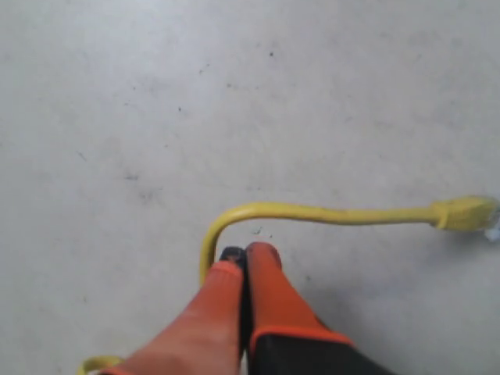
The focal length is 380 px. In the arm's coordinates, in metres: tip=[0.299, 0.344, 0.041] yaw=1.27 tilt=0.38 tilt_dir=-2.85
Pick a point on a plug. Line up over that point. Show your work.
Plug: at (468, 212)
Going straight down, the gripper lands at: (270, 238)
Error right in the image ~ 0.074 m
Error up in the image ~ 0.018 m
Image right, in the arm's axes = (cos(yaw), sin(yaw)) = (cos(1.27), sin(1.27)) = (0.296, 0.955)
Image up, in the arm's axes = (-sin(yaw), cos(yaw)) = (-0.955, 0.296)
Move = error right * image right + error up * image up = 0.074 * (0.296, 0.955) + 0.018 * (-0.955, 0.296) = (0.005, 0.076) m
Target = tip + move = (0.299, 0.344) + (0.005, 0.076) = (0.304, 0.420) m
Length of the move = sqrt(0.005**2 + 0.076**2) = 0.076 m
Lined up already (within 0.02 m)? 0.076 >= 0.02, so no
